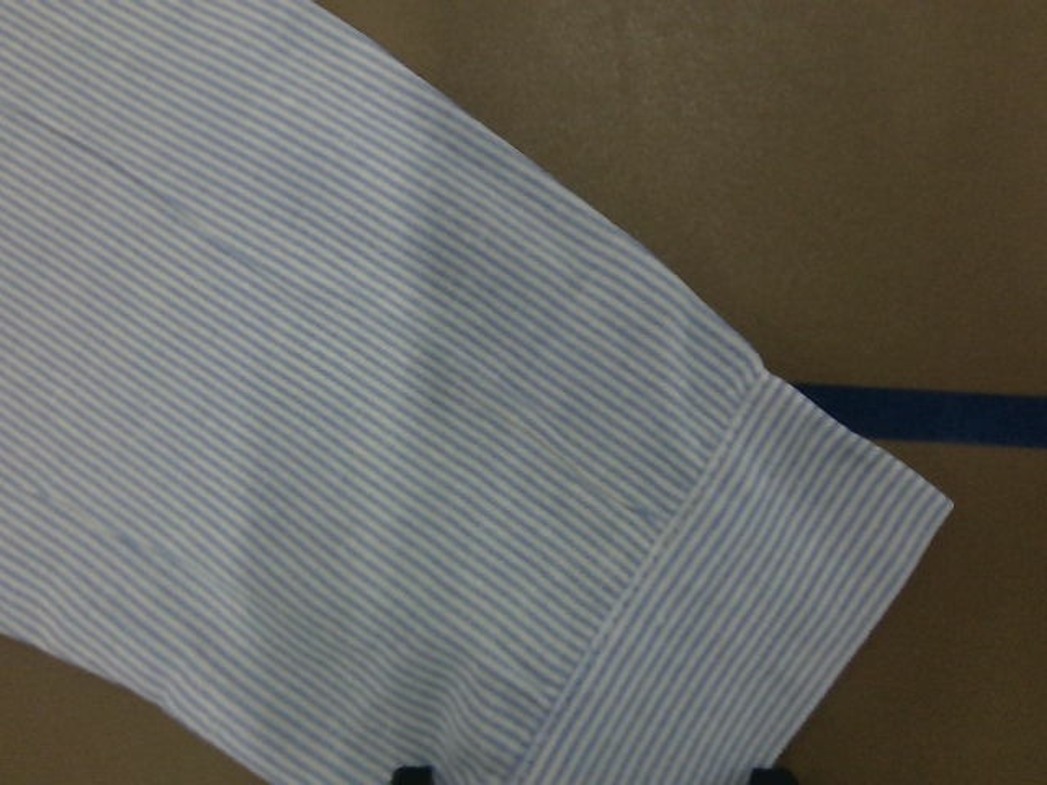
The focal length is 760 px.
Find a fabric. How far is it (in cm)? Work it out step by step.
Location: (390, 473)
Opposite edges: (149, 699), (543, 174)
Span in pixels = sqrt((543 - 149)^2 + (699 - 174)^2) = 656 px
True span ≈ 13.4 cm
Depth = focal length * true span / span in pixels = 760 * 13.4 / 656 = 15.5 cm
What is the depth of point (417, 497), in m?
0.150
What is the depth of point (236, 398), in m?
0.156
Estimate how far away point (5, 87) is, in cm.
16.3
